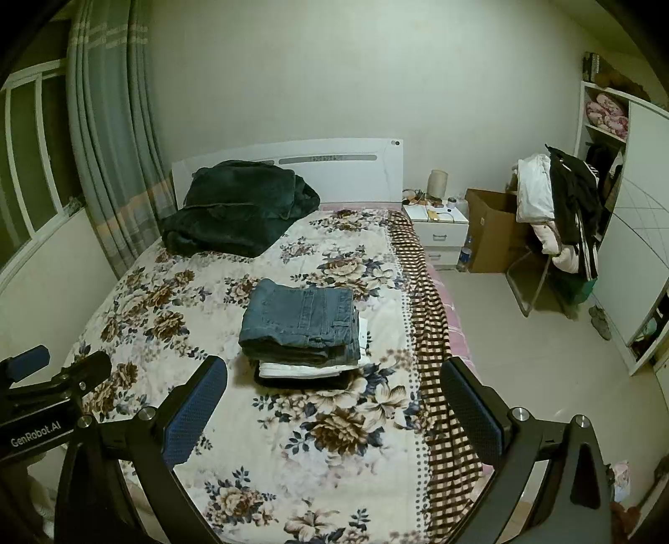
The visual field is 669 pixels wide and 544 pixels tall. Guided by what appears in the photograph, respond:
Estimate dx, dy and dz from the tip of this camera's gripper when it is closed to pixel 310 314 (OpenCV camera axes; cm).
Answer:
(-5.9, 4.6, 55.1)

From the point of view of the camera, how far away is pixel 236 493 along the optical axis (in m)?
0.470

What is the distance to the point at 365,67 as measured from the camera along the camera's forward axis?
1.278 meters

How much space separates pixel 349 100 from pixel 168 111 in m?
1.430

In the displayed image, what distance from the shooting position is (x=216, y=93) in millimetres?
1357

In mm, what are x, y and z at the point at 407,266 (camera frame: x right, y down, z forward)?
(348, -81, 1151)

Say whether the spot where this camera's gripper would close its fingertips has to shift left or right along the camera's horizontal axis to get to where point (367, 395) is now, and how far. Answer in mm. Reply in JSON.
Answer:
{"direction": "right", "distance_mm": 96}

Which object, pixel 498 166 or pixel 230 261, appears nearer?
pixel 230 261

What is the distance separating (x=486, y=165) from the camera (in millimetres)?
1661

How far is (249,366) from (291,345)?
0.254 metres

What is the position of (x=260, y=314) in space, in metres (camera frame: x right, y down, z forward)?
(-0.190, 0.082, 0.657)

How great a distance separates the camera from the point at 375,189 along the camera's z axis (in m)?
1.775

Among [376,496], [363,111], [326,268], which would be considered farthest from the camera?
[363,111]

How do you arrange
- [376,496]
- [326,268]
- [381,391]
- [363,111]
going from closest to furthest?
1. [376,496]
2. [381,391]
3. [326,268]
4. [363,111]

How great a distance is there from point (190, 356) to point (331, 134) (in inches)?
64.46

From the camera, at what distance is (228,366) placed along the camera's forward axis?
76.2 centimetres

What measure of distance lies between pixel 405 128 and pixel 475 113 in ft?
1.979

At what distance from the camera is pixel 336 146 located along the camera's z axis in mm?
1622

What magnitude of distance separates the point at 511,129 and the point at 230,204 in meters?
2.206

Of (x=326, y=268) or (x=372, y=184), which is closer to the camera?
(x=326, y=268)

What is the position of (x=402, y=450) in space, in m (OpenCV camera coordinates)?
(0.178, 0.427, 0.540)

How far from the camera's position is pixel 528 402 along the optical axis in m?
1.023

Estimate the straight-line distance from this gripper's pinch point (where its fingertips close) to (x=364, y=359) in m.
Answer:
0.664

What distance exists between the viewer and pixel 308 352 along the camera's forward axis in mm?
630

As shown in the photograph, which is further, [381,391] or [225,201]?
[225,201]

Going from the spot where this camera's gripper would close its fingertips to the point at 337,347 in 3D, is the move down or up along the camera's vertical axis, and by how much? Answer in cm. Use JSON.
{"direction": "down", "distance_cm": 12.7}

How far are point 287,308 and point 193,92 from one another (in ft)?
6.181
